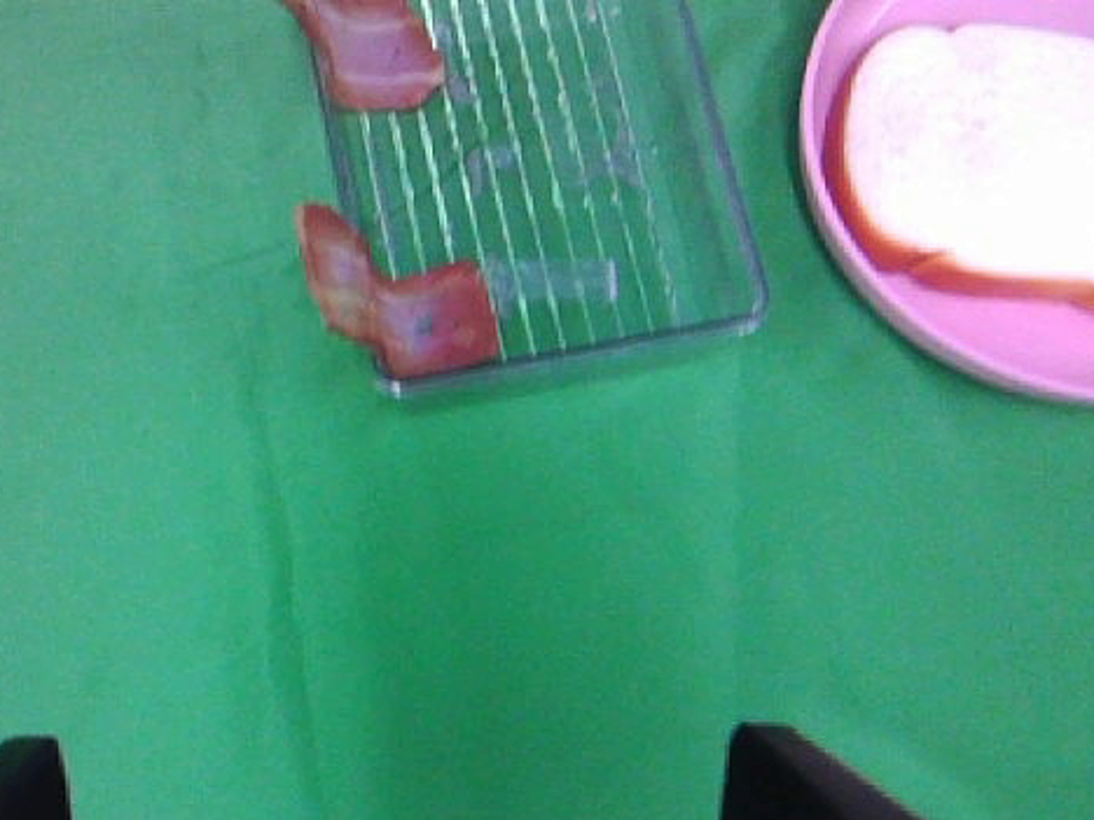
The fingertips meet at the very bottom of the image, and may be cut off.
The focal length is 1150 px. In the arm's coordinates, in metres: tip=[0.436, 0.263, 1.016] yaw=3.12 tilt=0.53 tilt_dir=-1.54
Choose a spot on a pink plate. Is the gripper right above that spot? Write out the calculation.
Pink plate: at (1046, 349)
Going straight down, the gripper lands at: (398, 736)
Error right in the image ≈ 0.229 m
Error up in the image ≈ 0.139 m
Image right, in the arm's axes = (cos(yaw), sin(yaw)) = (cos(3.12), sin(3.12)) = (-1.000, 0.022)
Image up, in the arm's axes = (-sin(yaw), cos(yaw)) = (-0.022, -1.000)
Move = error right × image right + error up × image up = 0.229 × (-1.000, 0.022) + 0.139 × (-0.022, -1.000) = (-0.232, -0.134) m
Goal = tip + move = (0.436, 0.263) + (-0.232, -0.134) = (0.204, 0.129) m
Length of the move = √((-0.232)² + (-0.134)²) = 0.268 m
Lined up (within 0.02 m)? 0.268 ≥ 0.02, so no
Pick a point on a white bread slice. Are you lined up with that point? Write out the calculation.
White bread slice: at (985, 141)
Going straight down, the gripper lands at: (398, 736)
Error right in the image ≈ 0.206 m
Error up in the image ≈ 0.212 m
Image right, in the arm's axes = (cos(yaw), sin(yaw)) = (cos(3.12), sin(3.12)) = (-1.000, 0.022)
Image up, in the arm's axes = (-sin(yaw), cos(yaw)) = (-0.022, -1.000)
Move = error right × image right + error up × image up = 0.206 × (-1.000, 0.022) + 0.212 × (-0.022, -1.000) = (-0.211, -0.207) m
Goal = tip + move = (0.436, 0.263) + (-0.211, -0.207) = (0.225, 0.056) m
Length of the move = √((-0.211)² + (-0.207)²) = 0.296 m
Lined up (within 0.02 m)? 0.296 ≥ 0.02, so no
